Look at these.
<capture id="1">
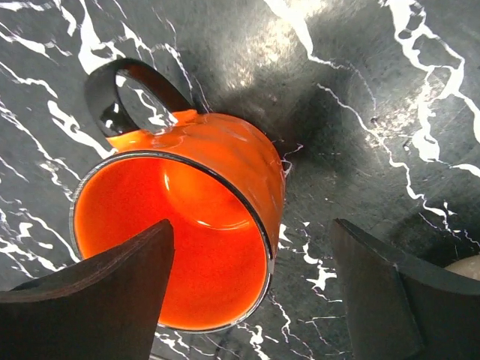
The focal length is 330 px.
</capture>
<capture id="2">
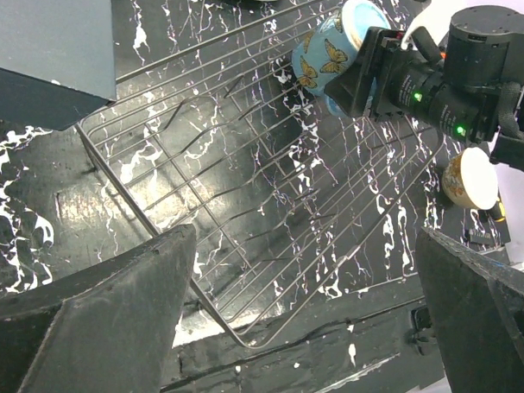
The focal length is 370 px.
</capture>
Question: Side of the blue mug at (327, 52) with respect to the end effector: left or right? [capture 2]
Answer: right

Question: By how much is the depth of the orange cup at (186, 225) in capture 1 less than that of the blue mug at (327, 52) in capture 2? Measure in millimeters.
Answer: 257 millimeters

